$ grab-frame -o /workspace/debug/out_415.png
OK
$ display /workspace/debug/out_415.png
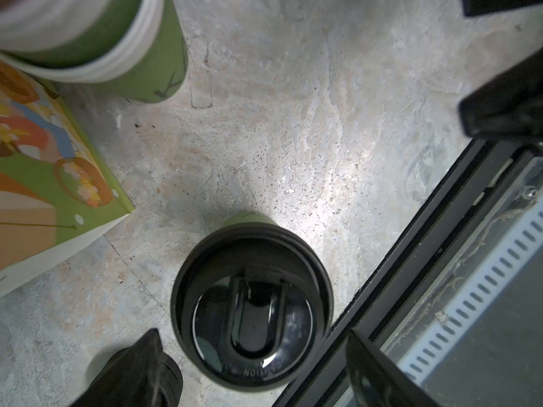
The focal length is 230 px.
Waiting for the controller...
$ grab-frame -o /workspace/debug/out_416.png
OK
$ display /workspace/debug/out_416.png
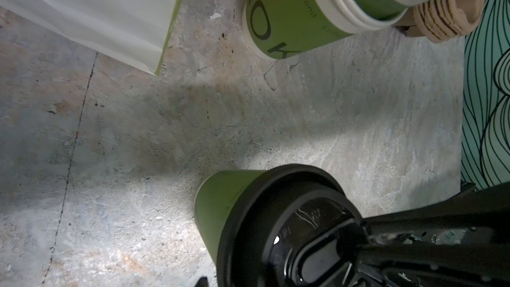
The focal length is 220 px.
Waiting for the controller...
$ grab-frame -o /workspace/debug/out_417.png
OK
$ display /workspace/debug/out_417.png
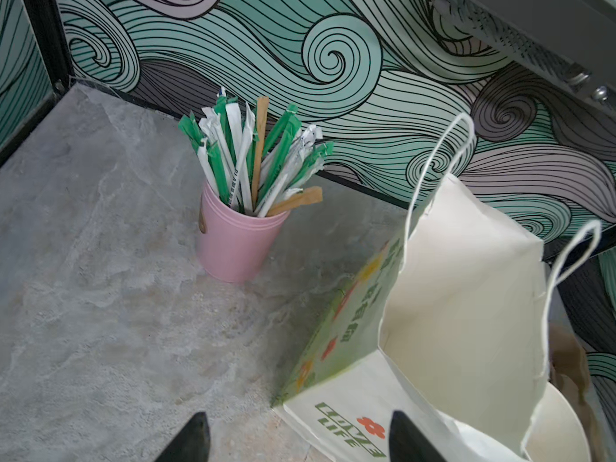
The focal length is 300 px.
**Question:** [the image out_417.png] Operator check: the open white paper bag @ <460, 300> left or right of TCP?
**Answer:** right

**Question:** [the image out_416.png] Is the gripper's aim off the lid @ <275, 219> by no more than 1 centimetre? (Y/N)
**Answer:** N

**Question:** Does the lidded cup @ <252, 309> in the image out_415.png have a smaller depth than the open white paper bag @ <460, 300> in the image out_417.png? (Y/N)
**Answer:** Y

